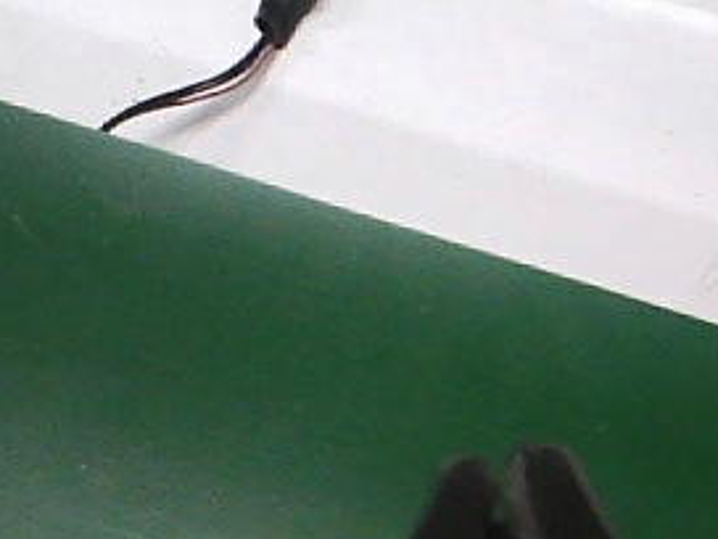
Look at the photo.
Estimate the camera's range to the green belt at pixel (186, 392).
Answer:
321 mm
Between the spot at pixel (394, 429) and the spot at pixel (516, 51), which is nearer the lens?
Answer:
the spot at pixel (394, 429)
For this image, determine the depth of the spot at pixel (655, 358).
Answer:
316 mm
